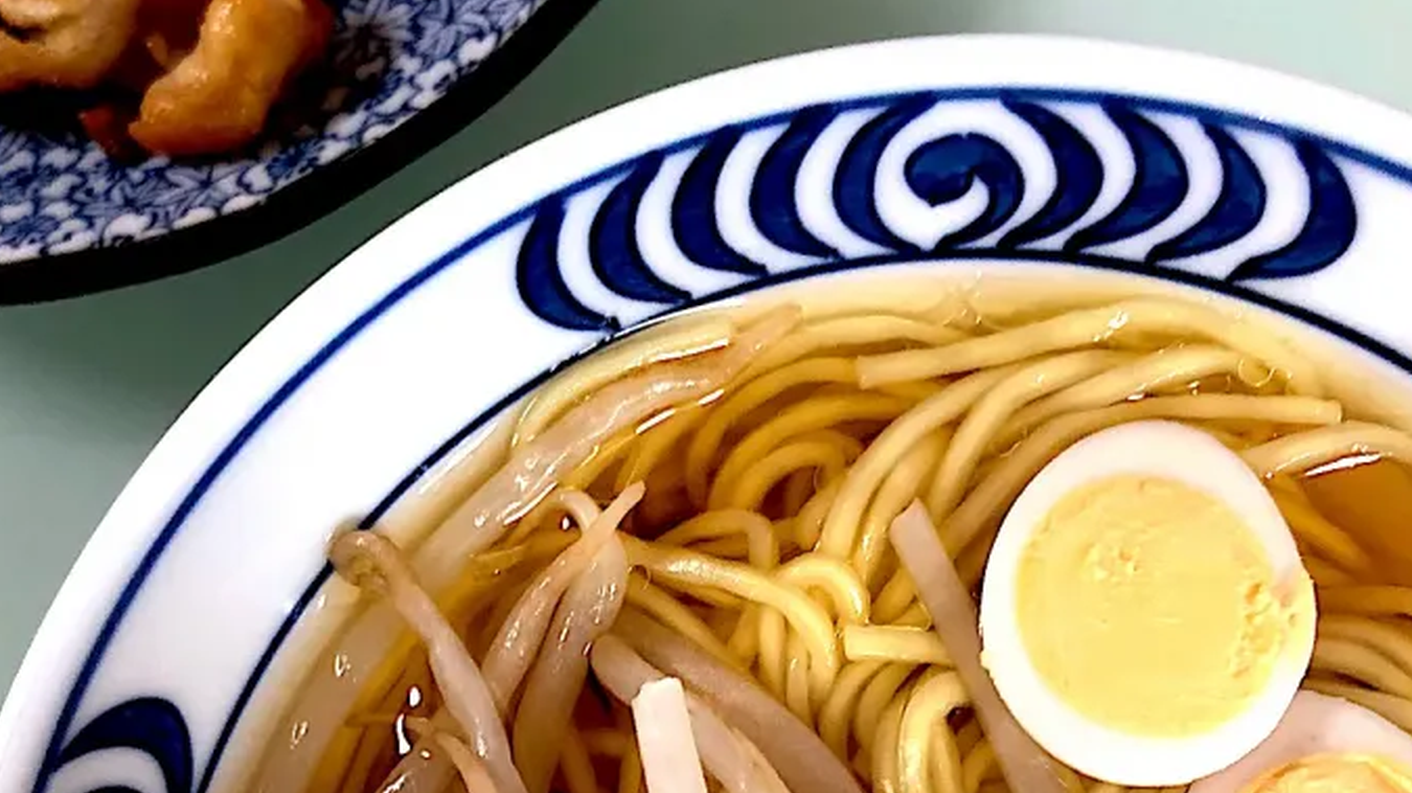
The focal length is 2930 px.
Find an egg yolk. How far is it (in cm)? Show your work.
Pixel: (1151, 605)
Endpoints: (1026, 545), (1274, 666)
Span in pixels = √((1274 − 1026)² + (666 − 545)²) = 276 px
Real span ≈ 2.1 cm
Distance = focal length × real span ÷ span in pixels = 2930 × 2.1 ÷ 276 = 22.3 cm
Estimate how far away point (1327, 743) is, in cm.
22.6
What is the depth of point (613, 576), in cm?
22.6
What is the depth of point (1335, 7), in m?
0.251
